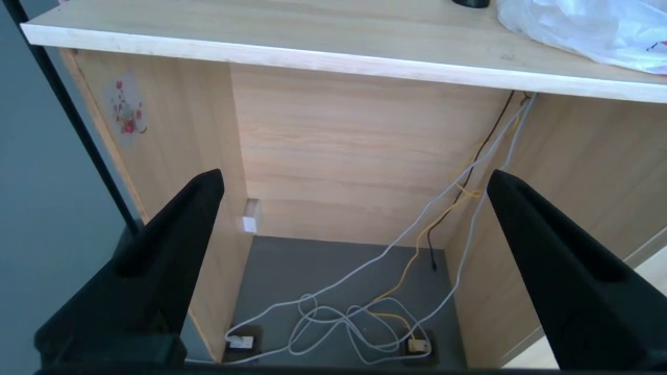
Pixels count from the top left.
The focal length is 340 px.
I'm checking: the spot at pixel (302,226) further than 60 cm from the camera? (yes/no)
Yes.
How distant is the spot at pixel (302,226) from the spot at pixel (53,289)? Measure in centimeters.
Estimated: 79.2 cm.
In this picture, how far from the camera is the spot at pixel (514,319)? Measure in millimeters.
That's 870 mm.
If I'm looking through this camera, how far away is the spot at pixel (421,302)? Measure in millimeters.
Roughly 1197 mm.
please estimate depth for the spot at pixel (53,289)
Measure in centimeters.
Maybe 105.0 cm.
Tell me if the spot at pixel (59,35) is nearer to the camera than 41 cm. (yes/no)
Yes.
